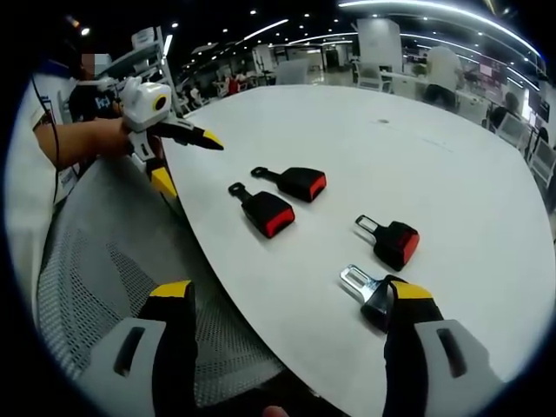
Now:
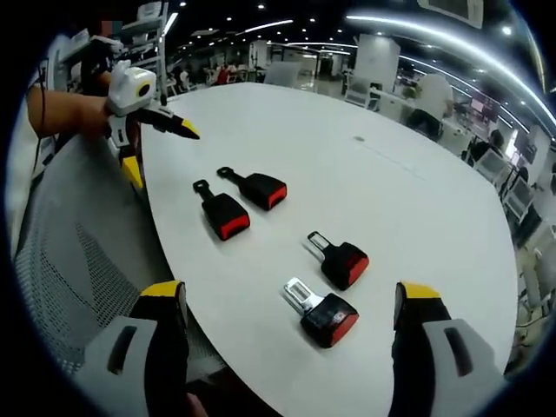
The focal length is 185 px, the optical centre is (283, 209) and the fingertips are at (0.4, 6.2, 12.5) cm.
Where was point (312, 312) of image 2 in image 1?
[371, 297]
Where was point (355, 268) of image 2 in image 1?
[407, 246]
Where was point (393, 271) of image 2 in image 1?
[442, 244]
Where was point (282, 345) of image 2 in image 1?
[341, 337]
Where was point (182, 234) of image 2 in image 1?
[225, 239]
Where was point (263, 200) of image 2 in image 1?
[304, 192]
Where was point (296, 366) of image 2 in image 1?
[359, 358]
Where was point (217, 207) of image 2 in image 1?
[258, 206]
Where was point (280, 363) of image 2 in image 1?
[343, 357]
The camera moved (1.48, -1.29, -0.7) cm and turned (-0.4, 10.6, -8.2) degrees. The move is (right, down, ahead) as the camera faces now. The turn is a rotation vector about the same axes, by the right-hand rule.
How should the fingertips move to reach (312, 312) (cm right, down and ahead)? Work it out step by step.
Match in image 1: (371, 297)
Lens distortion: too large to triangulate
Depth ≈ 17.3 cm
Right of the camera ≈ 3.1 cm
Down from the camera ≈ 10.9 cm
From the fingertips = (right, down, depth) − fingertips = (3.1, 10.9, 17.3) − (0.4, 6.2, 12.5) = (2.7, 4.7, 4.8) cm
Is that point where the fingertips would close? no
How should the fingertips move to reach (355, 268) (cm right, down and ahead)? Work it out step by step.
Match in image 1: (407, 246)
Lens distortion: too large to triangulate
Depth ≈ 20.5 cm
Right of the camera ≈ 8.8 cm
Down from the camera ≈ 7.1 cm
From the fingertips = (right, down, depth) − fingertips = (8.8, 7.1, 20.5) − (0.4, 6.2, 12.5) = (8.4, 0.9, 8.0) cm
Is that point where the fingertips would close? no
